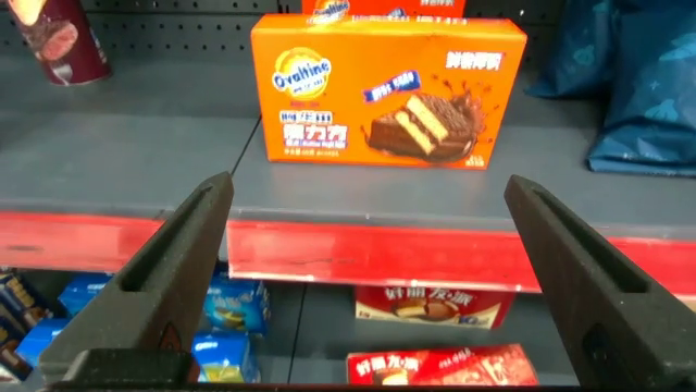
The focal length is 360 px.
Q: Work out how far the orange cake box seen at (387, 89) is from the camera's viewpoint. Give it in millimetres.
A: Seen from the camera, the orange cake box seen at (387, 89) lies at a depth of 296 millimetres.
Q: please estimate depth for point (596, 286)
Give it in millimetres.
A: The distance between the lens and point (596, 286) is 80 millimetres.
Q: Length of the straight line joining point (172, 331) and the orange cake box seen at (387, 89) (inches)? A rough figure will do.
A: From point (172, 331) to the orange cake box seen at (387, 89) it is 10 inches.
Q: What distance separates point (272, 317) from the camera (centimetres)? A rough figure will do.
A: From the viewpoint of this photo, point (272, 317) is 70 centimetres away.
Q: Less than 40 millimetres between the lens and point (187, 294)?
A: no
